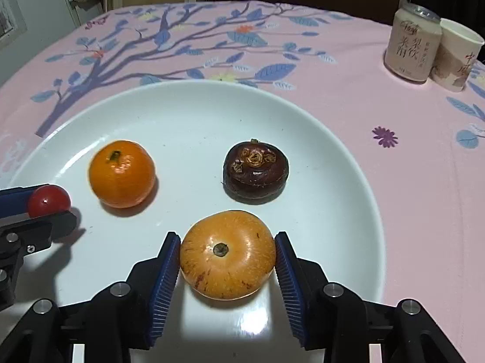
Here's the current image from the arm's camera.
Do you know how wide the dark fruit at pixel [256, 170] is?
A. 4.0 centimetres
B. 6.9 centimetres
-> A
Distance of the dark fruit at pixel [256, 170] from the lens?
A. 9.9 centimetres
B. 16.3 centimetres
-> B
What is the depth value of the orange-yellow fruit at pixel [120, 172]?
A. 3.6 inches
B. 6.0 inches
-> B
